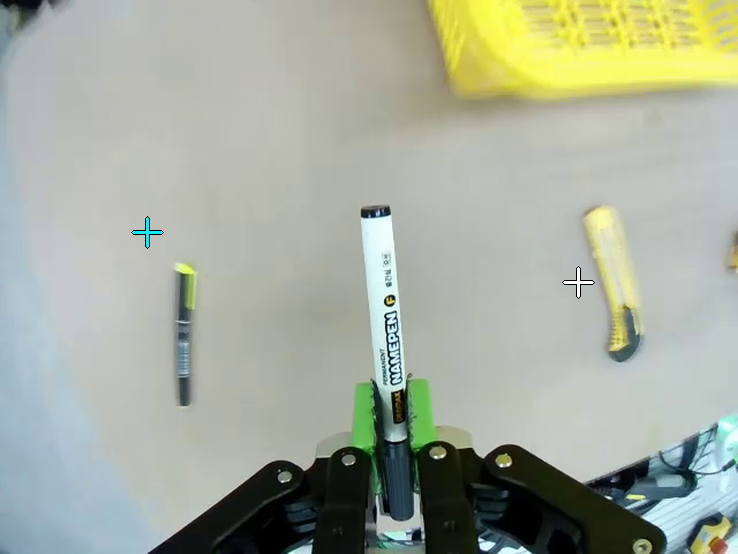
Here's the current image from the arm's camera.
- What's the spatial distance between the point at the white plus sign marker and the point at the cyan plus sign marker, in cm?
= 38.0
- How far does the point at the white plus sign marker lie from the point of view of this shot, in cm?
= 33.9
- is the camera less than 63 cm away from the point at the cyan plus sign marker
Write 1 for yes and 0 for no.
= 1
